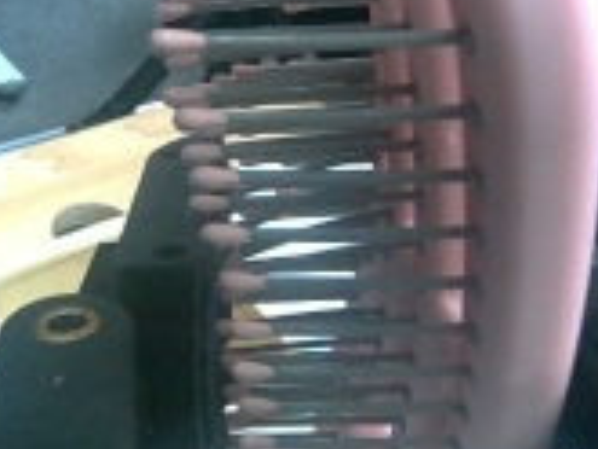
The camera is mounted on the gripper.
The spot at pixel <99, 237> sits 25.9 cm from the camera.
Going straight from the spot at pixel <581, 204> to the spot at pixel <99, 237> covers 21.2 cm.
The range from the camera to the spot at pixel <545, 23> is 6.0 cm.
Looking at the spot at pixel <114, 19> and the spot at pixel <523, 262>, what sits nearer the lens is the spot at pixel <523, 262>.
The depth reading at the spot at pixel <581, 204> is 6.7 cm.
